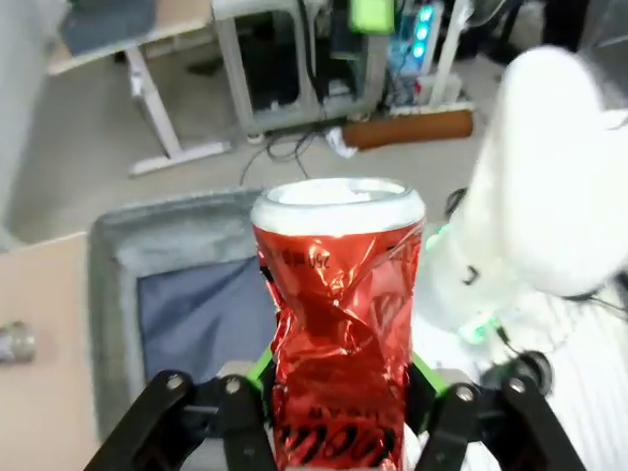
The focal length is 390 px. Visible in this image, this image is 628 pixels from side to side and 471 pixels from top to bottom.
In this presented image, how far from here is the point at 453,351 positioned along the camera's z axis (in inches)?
21.51

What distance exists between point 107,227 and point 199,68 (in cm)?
194.7

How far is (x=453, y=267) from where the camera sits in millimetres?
453

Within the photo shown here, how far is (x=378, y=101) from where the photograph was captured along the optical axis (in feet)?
5.544

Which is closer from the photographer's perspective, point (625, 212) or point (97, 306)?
point (625, 212)

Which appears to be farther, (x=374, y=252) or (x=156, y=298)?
(x=156, y=298)

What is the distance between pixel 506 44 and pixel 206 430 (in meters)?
2.521

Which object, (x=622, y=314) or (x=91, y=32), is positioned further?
(x=91, y=32)

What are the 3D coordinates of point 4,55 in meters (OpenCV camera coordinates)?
(-1.721, -1.024, 1.504)

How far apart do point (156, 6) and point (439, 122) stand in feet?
4.140

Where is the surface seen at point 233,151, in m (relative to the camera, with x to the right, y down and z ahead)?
(-0.361, -0.377, 1.700)

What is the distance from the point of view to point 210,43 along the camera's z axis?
7.068 ft

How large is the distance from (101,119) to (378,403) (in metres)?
2.228

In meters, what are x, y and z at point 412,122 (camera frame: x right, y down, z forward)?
(0.441, -0.506, 1.660)

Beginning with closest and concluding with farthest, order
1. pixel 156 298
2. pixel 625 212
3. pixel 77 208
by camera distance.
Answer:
pixel 625 212, pixel 156 298, pixel 77 208

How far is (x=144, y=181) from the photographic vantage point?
5.366 ft

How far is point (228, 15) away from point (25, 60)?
5.292ft

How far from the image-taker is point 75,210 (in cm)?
157.4

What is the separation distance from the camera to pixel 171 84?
6.451 ft

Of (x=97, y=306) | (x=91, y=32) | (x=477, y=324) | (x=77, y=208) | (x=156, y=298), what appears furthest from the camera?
(x=77, y=208)

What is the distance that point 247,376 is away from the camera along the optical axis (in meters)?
0.109

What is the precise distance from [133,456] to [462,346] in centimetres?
55.8

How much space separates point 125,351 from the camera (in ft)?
1.263
